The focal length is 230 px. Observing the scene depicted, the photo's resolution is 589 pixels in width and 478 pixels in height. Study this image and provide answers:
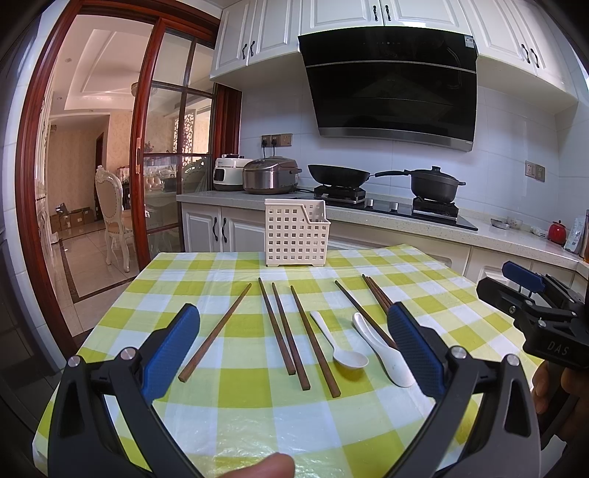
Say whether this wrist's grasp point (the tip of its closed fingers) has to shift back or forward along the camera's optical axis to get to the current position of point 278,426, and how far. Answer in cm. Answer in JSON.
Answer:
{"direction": "forward", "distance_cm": 3.2}

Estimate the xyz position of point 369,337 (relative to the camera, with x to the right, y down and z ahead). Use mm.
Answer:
(107, 135, 289)

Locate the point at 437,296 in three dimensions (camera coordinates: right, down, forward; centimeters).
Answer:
(30.3, 11.4, 39.8)

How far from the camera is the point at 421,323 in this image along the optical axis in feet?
1.05

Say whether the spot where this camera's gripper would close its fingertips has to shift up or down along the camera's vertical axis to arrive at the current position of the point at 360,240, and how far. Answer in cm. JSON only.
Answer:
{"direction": "up", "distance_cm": 4.0}

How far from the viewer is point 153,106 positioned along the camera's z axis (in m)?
1.08

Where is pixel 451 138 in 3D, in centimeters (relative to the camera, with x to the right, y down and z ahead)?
(82.6, -54.5, 88.5)

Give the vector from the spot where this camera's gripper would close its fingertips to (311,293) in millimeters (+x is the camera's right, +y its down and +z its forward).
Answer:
(34, 62, 286)

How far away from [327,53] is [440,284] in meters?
1.17

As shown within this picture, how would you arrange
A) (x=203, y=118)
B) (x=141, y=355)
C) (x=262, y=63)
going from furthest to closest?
1. (x=203, y=118)
2. (x=262, y=63)
3. (x=141, y=355)

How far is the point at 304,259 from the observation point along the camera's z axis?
0.53 meters

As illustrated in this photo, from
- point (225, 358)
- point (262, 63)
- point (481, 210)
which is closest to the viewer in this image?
point (225, 358)

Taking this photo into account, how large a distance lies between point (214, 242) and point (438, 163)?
135.3 cm

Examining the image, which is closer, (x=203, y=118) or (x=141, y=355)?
(x=141, y=355)

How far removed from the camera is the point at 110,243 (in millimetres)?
2024

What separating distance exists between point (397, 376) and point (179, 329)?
243 mm

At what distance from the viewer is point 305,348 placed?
27.7 cm

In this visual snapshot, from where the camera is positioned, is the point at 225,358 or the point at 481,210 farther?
the point at 481,210

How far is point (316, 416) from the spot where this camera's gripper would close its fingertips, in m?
0.15

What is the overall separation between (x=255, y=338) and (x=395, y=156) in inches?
49.47

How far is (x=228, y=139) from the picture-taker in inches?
64.89

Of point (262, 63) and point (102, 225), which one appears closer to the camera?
point (262, 63)

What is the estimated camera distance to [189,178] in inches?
59.65

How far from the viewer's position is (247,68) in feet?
3.65

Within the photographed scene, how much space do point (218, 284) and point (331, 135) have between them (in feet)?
3.74

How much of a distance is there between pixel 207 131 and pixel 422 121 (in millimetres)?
1514

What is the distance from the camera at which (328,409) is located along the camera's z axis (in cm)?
18.4
